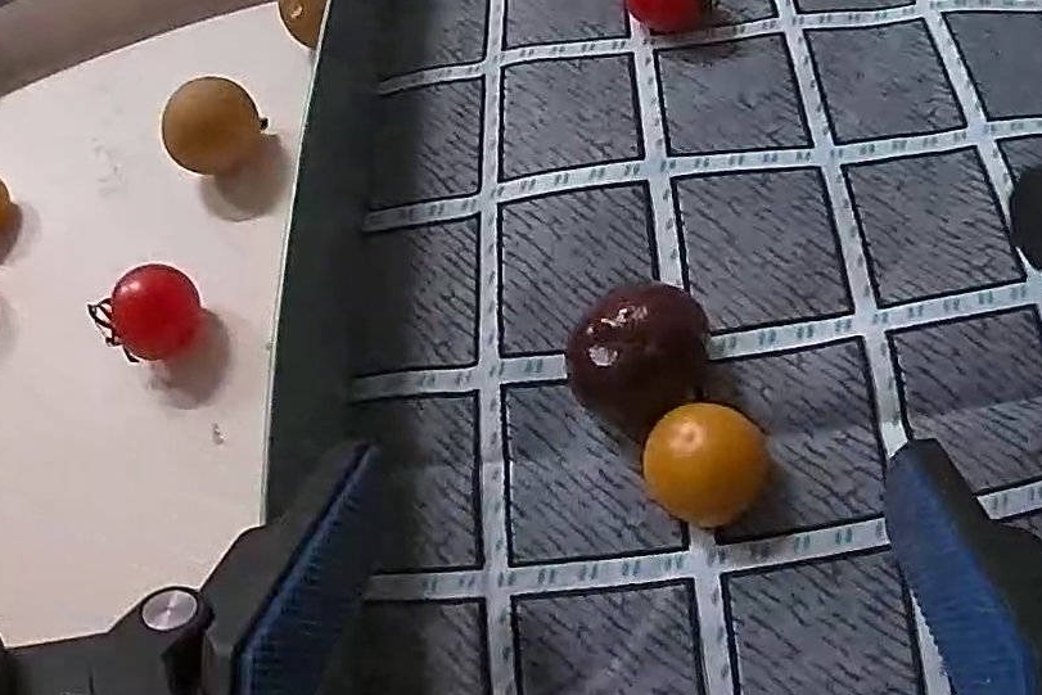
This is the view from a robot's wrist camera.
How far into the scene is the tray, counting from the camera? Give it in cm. ~21.7 cm
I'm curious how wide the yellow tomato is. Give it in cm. ~2.2 cm
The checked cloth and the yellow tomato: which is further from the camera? the checked cloth
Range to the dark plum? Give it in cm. ~13.7 cm
